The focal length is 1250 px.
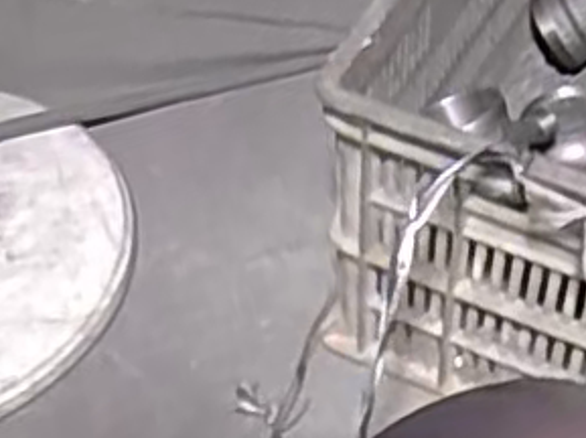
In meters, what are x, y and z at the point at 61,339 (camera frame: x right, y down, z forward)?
(-0.174, 0.091, 0.947)

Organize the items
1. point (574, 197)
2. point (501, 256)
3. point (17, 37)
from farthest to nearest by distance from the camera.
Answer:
1. point (17, 37)
2. point (501, 256)
3. point (574, 197)

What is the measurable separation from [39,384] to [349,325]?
23.4cm

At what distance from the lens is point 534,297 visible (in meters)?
0.812

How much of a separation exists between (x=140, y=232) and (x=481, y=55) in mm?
315

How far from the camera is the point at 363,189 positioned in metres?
0.811

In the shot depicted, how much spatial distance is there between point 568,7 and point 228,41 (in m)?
0.315

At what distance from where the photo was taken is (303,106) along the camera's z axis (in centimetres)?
113.2

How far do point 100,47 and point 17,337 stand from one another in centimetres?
35.7

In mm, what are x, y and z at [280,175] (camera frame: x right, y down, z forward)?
(-11, -38, 1085)

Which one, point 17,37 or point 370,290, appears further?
point 17,37

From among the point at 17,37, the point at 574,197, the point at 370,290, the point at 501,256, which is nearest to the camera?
the point at 574,197

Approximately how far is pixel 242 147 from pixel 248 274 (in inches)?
5.90

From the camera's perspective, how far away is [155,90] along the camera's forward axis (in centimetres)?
114.1

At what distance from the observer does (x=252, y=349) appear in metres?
0.963

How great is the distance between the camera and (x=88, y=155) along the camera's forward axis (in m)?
1.062

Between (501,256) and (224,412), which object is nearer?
(501,256)

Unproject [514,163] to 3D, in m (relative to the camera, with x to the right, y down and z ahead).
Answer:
(0.124, -0.031, 0.700)

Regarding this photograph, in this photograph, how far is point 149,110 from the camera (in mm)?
1137

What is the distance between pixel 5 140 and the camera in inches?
41.82

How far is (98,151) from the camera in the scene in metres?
1.071

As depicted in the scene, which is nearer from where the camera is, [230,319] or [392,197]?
[392,197]

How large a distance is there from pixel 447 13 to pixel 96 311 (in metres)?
0.349
